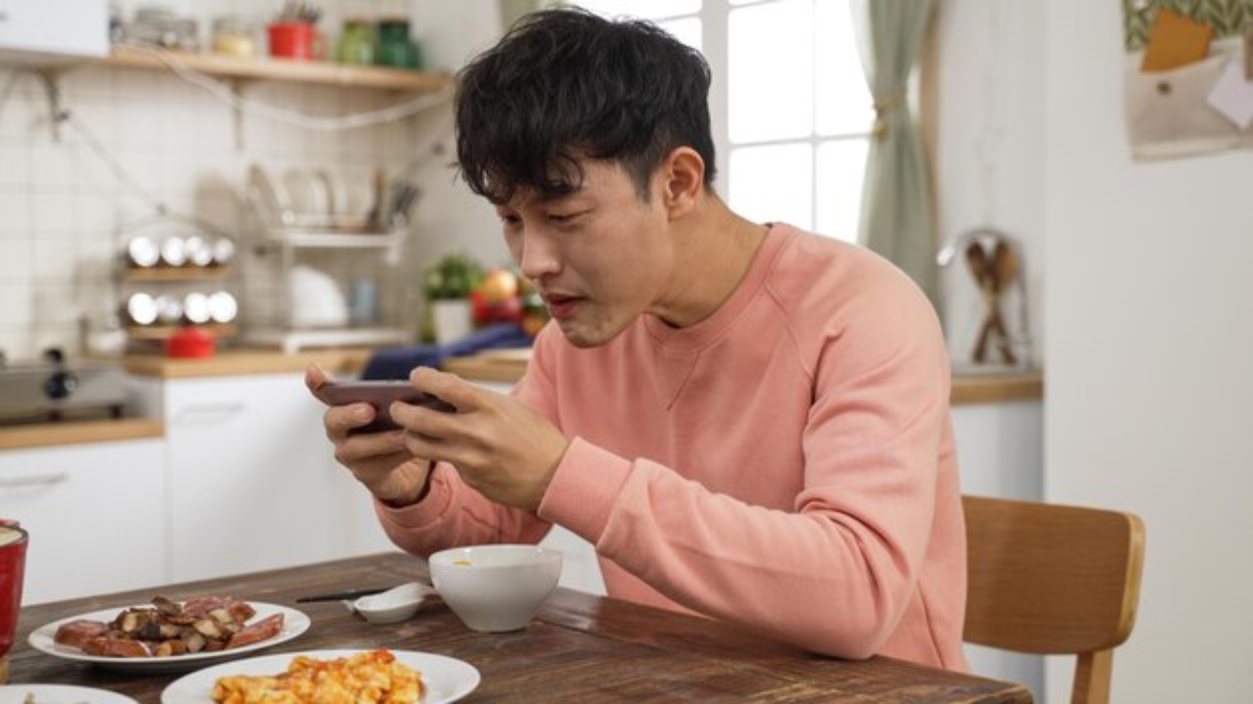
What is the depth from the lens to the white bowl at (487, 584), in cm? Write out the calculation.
Edge pixels: (428, 576), (561, 576)
Actual size across the view ≈ 12.0 cm
Size in pixels = 561 - 428 = 133 px
Focal length ≈ 1530 px
Distance from the camera = focal length × actual size / size in pixels = 1530 × 12.0 / 133 = 138.0 cm
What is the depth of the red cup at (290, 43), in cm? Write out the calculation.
Edge pixels: (267, 36), (317, 36)
Actual size across the view ≈ 14.4 cm
Size in pixels = 317 - 267 = 50 px
Distance from the camera = focal length × actual size / size in pixels = 1530 × 14.4 / 50 = 440.6 cm
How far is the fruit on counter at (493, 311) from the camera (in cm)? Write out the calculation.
Edge pixels: (471, 308), (522, 308)
Actual size across the view ≈ 13.3 cm
Size in pixels = 522 - 471 = 51 px
Distance from the camera = focal length × actual size / size in pixels = 1530 × 13.3 / 51 = 399.0 cm
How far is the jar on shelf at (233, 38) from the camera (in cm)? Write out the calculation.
Edge pixels: (211, 36), (255, 36)
Actual size across the view ≈ 12.1 cm
Size in pixels = 255 - 211 = 44 px
Distance from the camera = focal length × actual size / size in pixels = 1530 × 12.1 / 44 = 420.8 cm
